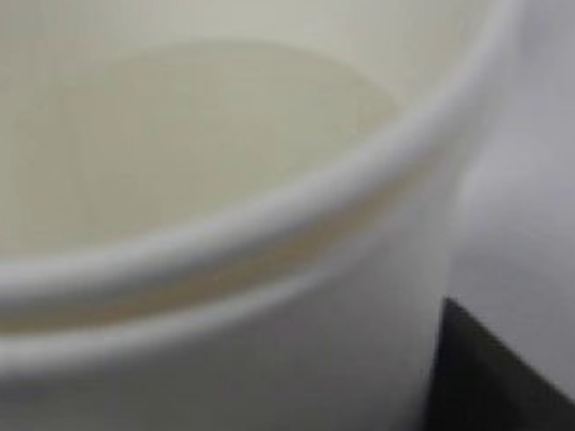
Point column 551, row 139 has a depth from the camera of 213 millimetres.
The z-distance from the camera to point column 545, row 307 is 183 millimetres.
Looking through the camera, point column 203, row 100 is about 119 millimetres away.
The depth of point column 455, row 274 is 191 millimetres.
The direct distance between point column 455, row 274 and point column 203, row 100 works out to 91 millimetres.
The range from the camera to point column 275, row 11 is 107 millimetres.
